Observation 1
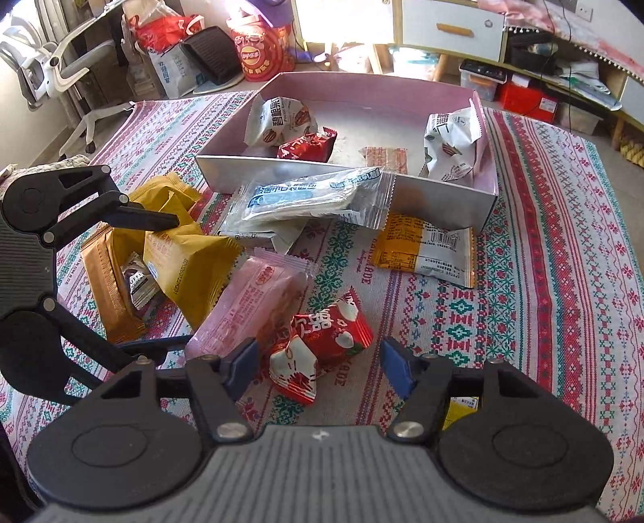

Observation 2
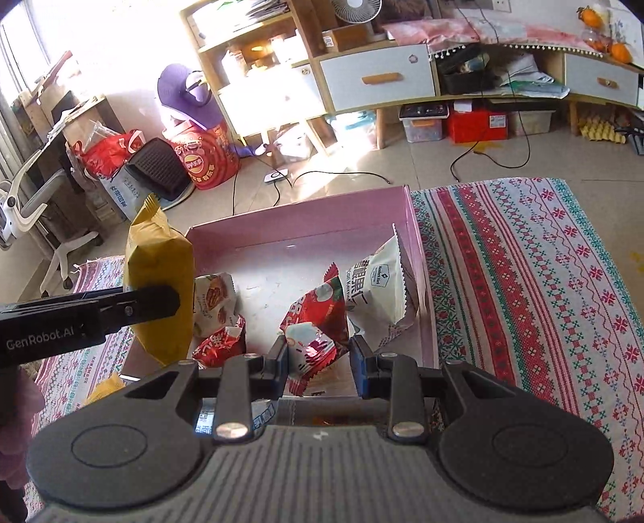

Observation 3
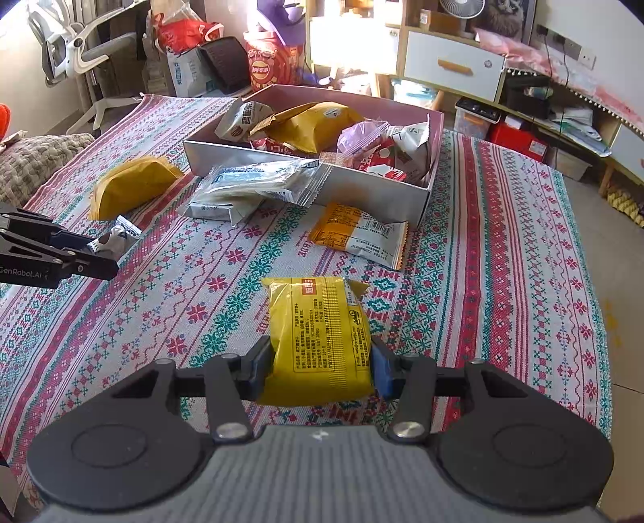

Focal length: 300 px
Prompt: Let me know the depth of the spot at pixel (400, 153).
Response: 25.6 cm

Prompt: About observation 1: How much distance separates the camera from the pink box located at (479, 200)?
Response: 18.5 cm

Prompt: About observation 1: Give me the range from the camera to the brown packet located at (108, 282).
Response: 20.3 cm

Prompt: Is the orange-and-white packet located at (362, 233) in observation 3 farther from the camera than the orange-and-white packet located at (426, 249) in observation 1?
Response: Yes

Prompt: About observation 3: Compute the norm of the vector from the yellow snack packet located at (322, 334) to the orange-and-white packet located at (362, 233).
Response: 12.2 cm

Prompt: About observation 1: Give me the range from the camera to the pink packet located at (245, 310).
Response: 17.3 cm

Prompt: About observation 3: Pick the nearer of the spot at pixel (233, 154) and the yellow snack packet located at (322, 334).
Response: The yellow snack packet located at (322, 334)

